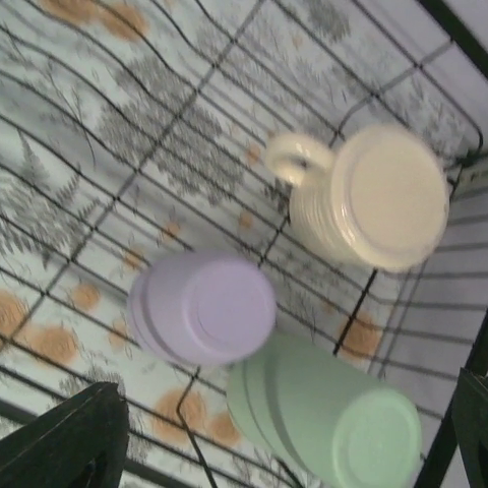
If this photo were flipped horizontally, left to right, would the lavender tumbler near 202,308 be on the right or left side of the cream mug near 372,198?
Right

Shifting my gaze from the cream mug near 372,198 to the lavender tumbler near 202,308 in this shot, do my eyes move right or left?
Left

